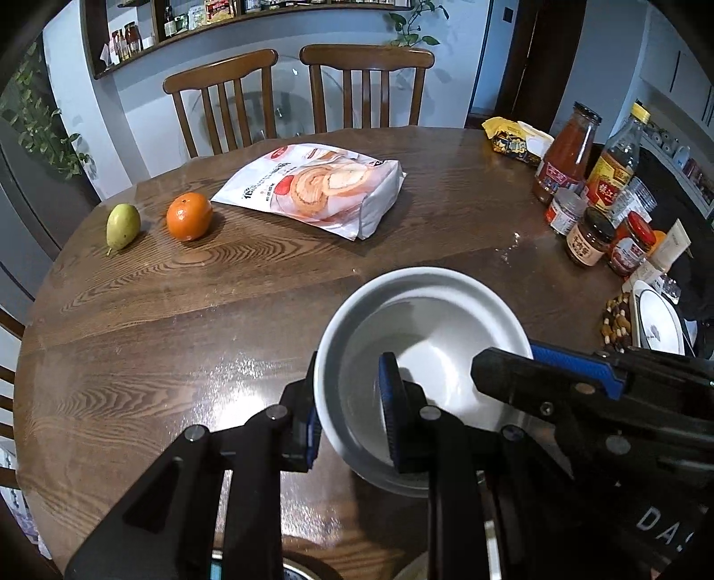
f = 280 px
the surface at (372, 132) depth (from camera) ... 451 millimetres
the surface at (251, 428) vs the surface at (323, 163) nearer ... The surface at (251, 428)
the surface at (183, 391) to the surface at (580, 193) dist ... 600 millimetres
sensor-to-surface at (183, 391) distance ... 198 millimetres
camera-to-surface at (433, 77) distance ... 1020 millimetres
depth of the surface at (397, 108) ... 1150 millimetres
the surface at (251, 428) to the surface at (372, 132) dist ... 514 millimetres
the surface at (580, 193) camera distance ... 323 millimetres
